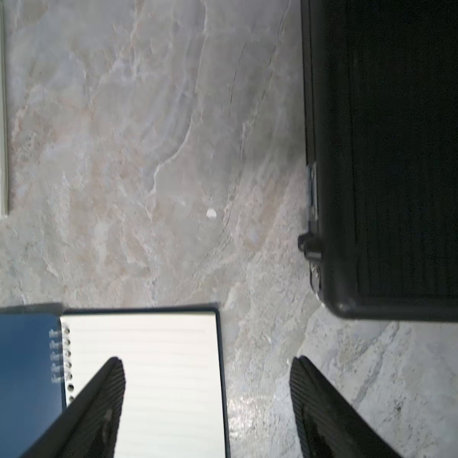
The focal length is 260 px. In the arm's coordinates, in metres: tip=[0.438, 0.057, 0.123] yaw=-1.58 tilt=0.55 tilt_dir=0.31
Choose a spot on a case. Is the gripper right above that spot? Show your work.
Case: pixel (443, 158)
Where the gripper would land: (229, 300)
Offset right in the image: about 0.117 m
Offset up in the image: about 0.087 m
Image right, in the arm's axes = (cos(yaw), sin(yaw)) = (cos(-1.58), sin(-1.58)) = (-0.009, -1.000)
Image up, in the arm's axes = (-sin(yaw), cos(yaw)) = (1.000, -0.009)
Move = offset right * image right + offset up * image up = 0.117 * (-0.009, -1.000) + 0.087 * (1.000, -0.009) = (0.086, -0.118) m
New position = tip + move = (0.438, 0.057) + (0.086, -0.118) = (0.524, -0.061) m
Length of the move = sqrt(0.086^2 + (-0.118)^2) = 0.146 m
Lined up (within 0.02 m)? 0.146 >= 0.02, so no
